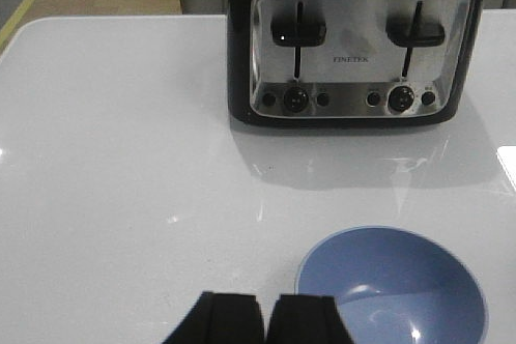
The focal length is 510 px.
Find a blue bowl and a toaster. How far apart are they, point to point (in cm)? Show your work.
Blue bowl: pixel (408, 301), depth ≈ 42.0 cm
Toaster: pixel (331, 57), depth ≈ 53.6 cm
Offset in the image plane ≈ 24.2 cm
Depth offset = 53.6 - 42.0 = 11.6 cm
Total distance = √(offset in the image plane² + depth offset²) = √(24.2² + 11.6²) = 26.8 cm
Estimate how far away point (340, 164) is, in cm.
56.1
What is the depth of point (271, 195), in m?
0.52
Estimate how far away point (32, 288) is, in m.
0.44
